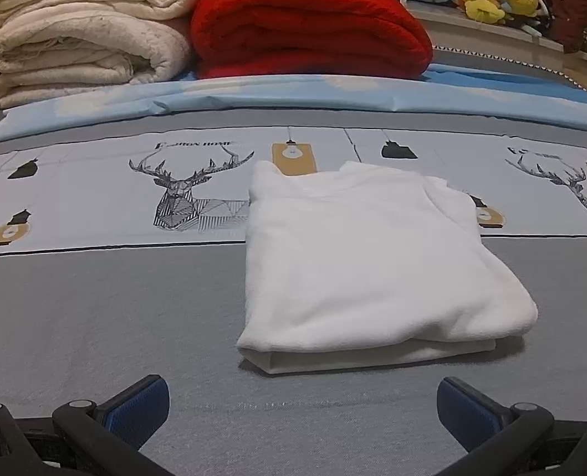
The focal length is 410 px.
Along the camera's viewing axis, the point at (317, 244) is 37.1 cm out.
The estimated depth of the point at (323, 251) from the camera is 36.4 cm.
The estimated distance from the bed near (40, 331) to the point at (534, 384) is 45.6 cm.
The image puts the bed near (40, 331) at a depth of 33.7 cm.
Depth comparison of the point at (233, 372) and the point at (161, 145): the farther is the point at (161, 145).
